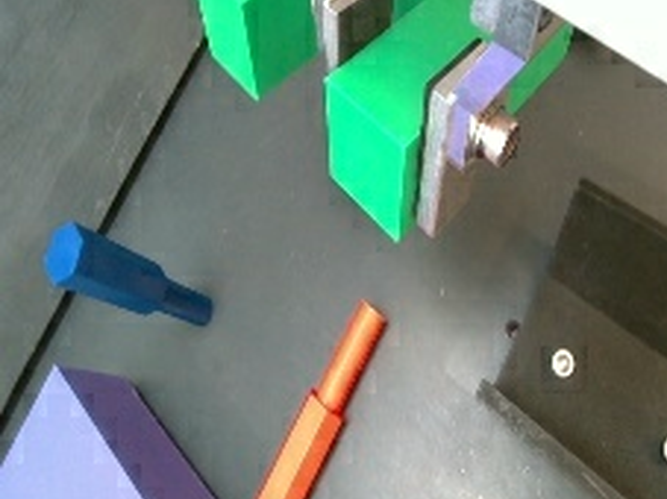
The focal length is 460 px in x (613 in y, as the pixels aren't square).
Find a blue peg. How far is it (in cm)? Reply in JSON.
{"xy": [77, 259], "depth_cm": 20.0}
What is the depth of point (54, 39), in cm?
30.3
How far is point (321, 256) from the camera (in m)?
0.275
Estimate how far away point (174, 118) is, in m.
0.339
